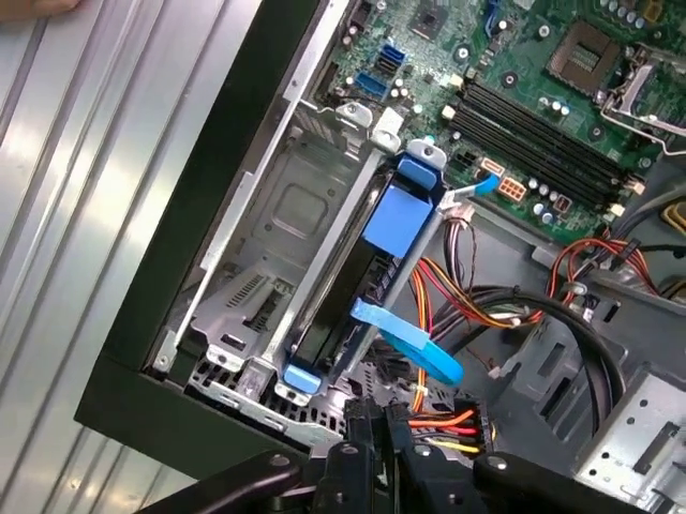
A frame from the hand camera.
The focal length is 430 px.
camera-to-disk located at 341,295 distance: 19.5 cm
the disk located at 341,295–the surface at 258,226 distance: 16.7 cm
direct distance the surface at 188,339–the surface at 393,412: 9.5 cm
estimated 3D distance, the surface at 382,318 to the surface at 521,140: 20.4 cm
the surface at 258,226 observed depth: 34.2 cm
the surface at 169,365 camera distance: 18.7 cm
